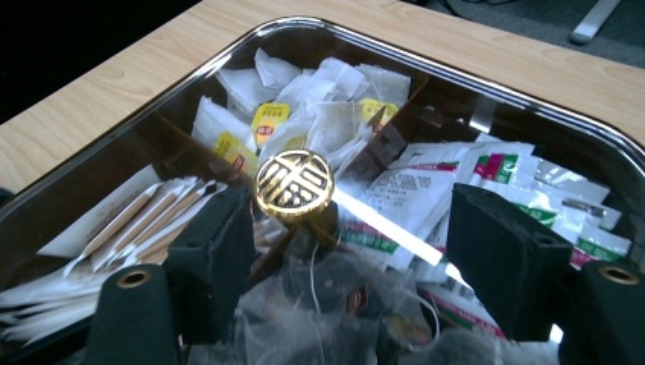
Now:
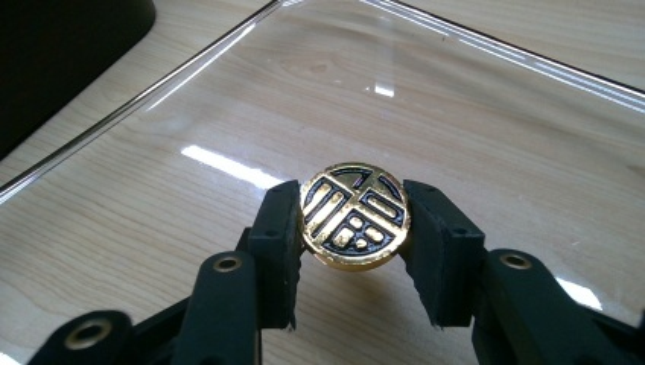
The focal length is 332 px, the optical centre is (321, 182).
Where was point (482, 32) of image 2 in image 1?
out of view
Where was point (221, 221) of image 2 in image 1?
out of view
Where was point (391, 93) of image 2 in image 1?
out of view
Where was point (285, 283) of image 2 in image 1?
on the gripper
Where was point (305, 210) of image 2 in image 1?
moved
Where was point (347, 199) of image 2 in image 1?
moved
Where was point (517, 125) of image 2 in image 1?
out of view
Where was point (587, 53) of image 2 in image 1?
out of view
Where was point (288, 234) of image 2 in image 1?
on the gripper
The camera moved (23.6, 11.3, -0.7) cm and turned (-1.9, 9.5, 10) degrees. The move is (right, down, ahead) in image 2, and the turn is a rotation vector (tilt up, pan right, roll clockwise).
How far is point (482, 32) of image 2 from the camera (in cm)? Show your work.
Same point in image 1: out of view, so can't triangulate
Depth by eye ~ 20.1 cm
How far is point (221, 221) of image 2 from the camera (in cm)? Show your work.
Same point in image 1: out of view, so can't triangulate
Depth by eye ~ 14.4 cm
